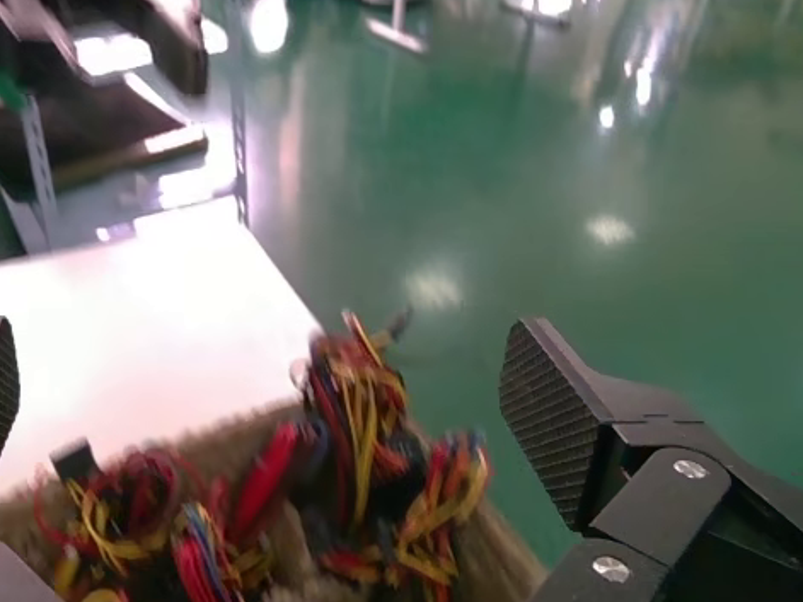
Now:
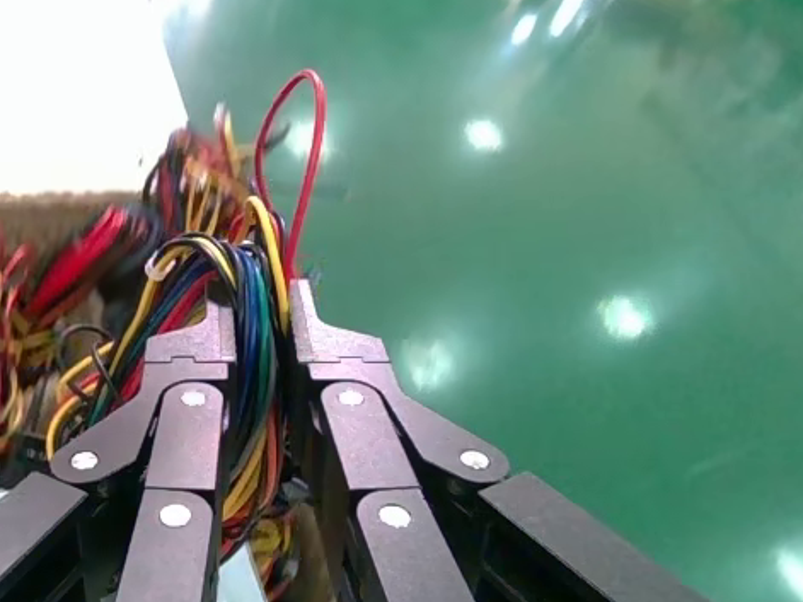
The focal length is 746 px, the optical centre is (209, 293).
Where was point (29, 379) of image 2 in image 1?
[254, 598]
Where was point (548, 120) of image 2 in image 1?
[668, 194]
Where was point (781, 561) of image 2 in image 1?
out of view
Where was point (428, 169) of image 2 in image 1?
[564, 281]
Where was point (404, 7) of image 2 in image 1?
[480, 143]
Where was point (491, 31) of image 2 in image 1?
[574, 133]
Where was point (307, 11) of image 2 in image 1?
[390, 178]
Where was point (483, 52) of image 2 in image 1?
[573, 154]
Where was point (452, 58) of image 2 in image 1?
[545, 171]
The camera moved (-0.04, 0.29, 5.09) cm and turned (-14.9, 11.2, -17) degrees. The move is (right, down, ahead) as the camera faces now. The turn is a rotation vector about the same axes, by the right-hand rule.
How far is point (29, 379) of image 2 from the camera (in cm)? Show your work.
In image 1: (254, 598)
Lens distortion: small
Without the rotation = (254, 598) rotated by (14.9, -11.2, 17) degrees = (51, 373)
Parallax in x = 51 - 29 = 22 px
Pixels from centre = 51 - 209 = -158 px
Depth = (focal length · move right - pixels from centre · move ahead) / parallax = (746 · (-0.04) - (-158) · 5.09) / 22 = (-29.84 - (-804.22)) / 22 = 774.38 / 22 = 35.2 cm
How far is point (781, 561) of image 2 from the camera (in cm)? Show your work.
In image 1: out of view, so can't triangulate
Depth ≈ 161.8 cm
